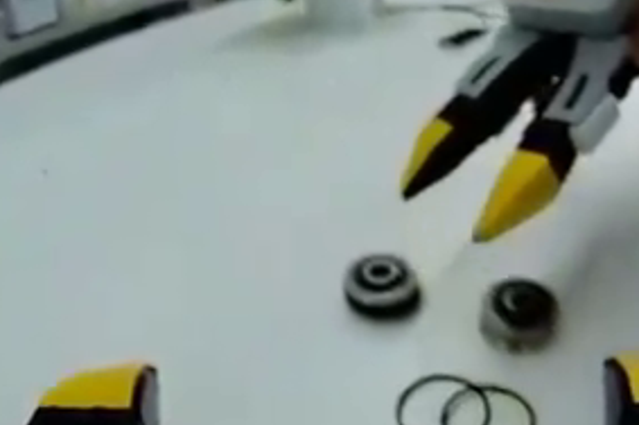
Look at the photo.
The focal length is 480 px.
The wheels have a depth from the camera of 25.5 cm.
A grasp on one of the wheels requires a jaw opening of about 4.1 cm.
